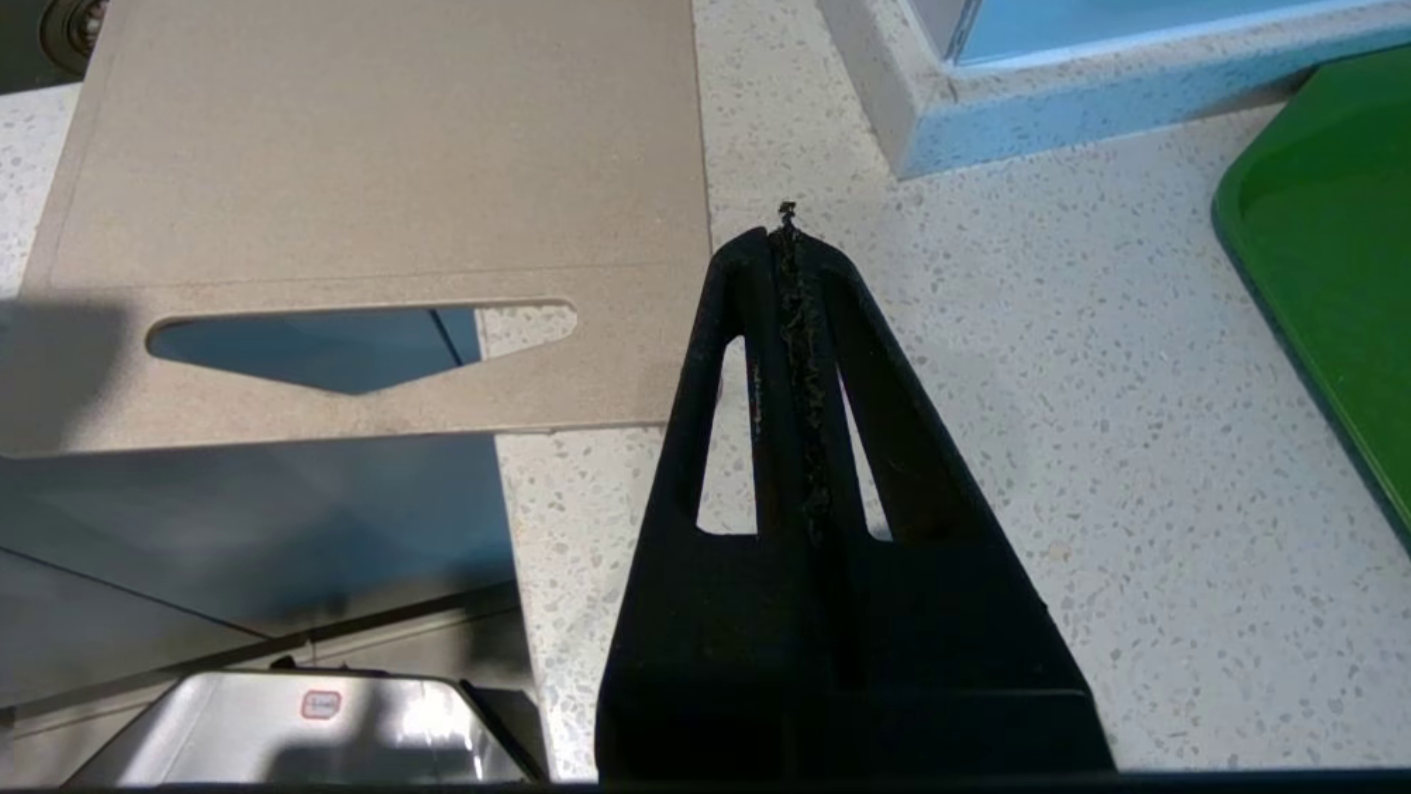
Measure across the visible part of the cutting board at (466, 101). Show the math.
Actual size ≈ 25.6 cm
Edge pixels: (72, 121), (697, 90)
Apparent size = sqrt((697 - 72)^2 + (121 - 90)^2) = 626 px
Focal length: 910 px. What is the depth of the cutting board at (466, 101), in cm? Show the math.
Distance = focal length * actual size / apparent size = 910 * 25.6 / 626 = 37.2 cm
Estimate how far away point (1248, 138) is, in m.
0.378
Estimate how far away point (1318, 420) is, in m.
0.319
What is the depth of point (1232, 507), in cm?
30.3
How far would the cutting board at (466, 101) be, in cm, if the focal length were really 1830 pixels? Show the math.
Distance = focal length * actual size / apparent size = 1830 * 25.6 / 626 = 74.8 cm
